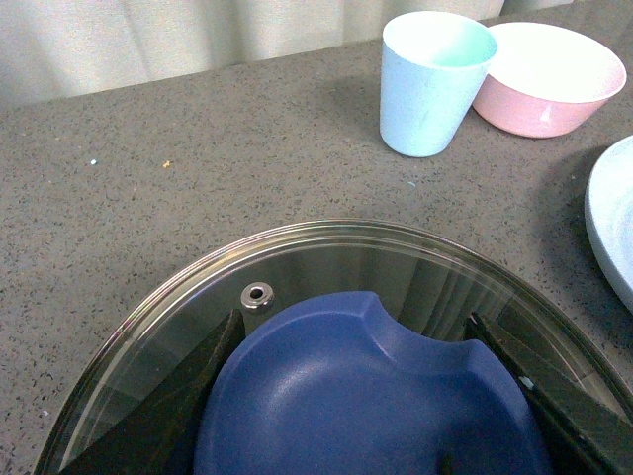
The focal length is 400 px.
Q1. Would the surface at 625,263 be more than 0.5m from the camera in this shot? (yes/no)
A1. no

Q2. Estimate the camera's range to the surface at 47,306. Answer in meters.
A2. 0.22

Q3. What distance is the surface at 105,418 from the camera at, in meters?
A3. 0.11

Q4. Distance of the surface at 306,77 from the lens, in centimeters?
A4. 38

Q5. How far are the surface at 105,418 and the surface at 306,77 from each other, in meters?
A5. 0.34

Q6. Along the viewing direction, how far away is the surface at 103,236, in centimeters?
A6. 25

